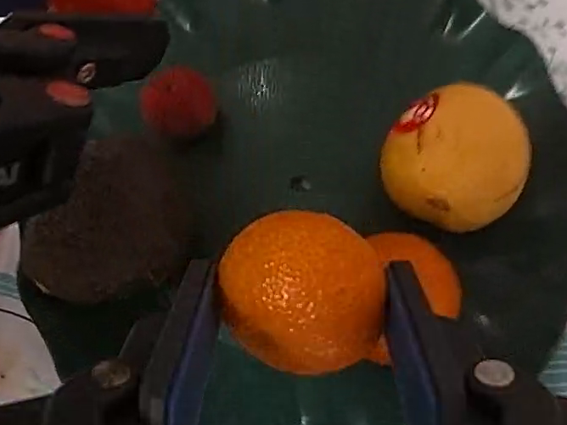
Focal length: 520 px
**Question:** If the camera photo were rotated 360 degrees, which side of the large orange near (303,287) would the small red fruit near (177,101) appear on: right or left?
**Answer:** Left

**Question:** If the robot must leave behind whichever item appears nearer the top of the photo, which of the large orange near (303,287) or the small red fruit near (177,101) does it take?
**Answer:** The large orange

**Question:** If the picture were mirrored horizontally, on which side of the large orange near (303,287) would the small red fruit near (177,101) show up, right or left?
**Answer:** Right

**Question:** If a scanner read this picture from top to bottom, which of the large orange near (303,287) or the small red fruit near (177,101) would get scanned first?
**Answer:** The small red fruit

**Question:** Assuming they are the same real size, which would fill more of this camera's frame, the large orange near (303,287) or the small red fruit near (177,101)?
**Answer:** The large orange

